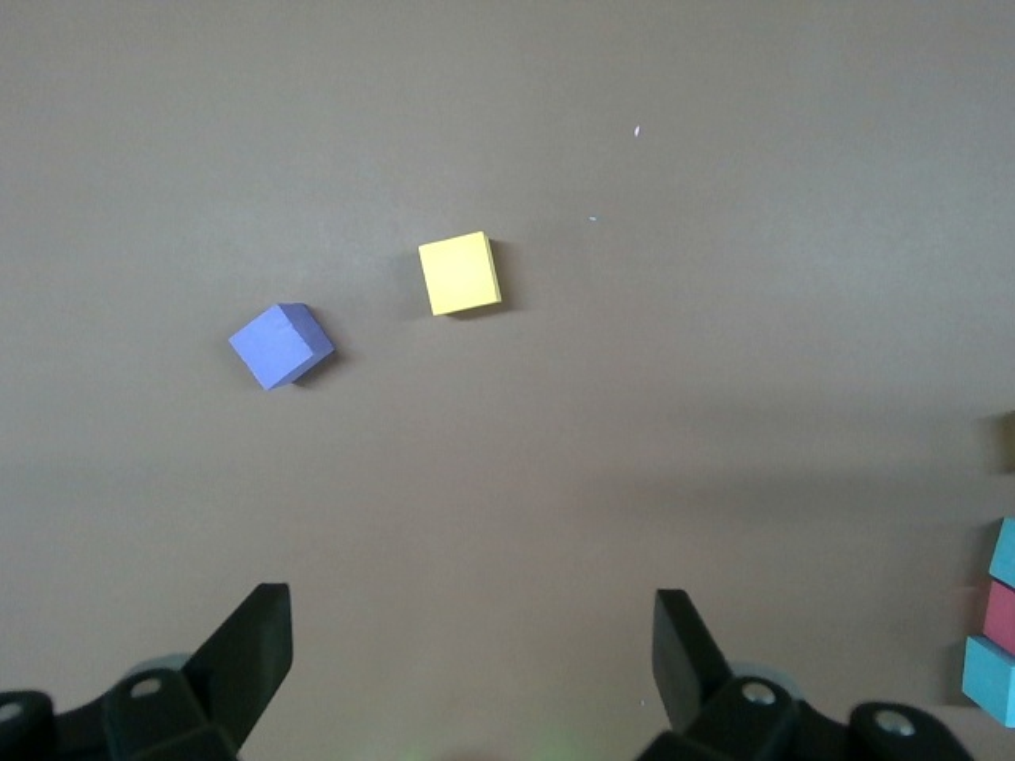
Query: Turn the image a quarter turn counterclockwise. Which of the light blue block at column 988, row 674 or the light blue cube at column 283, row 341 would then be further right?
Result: The light blue block.
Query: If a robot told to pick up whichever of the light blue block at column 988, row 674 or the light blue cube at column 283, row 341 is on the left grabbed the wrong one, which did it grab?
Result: The light blue block.
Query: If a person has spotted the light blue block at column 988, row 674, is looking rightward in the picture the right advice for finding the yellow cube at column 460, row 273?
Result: No.
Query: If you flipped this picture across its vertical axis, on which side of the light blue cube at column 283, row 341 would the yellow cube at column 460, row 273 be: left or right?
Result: Left.
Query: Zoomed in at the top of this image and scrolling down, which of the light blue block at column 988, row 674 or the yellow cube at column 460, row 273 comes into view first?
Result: The yellow cube.
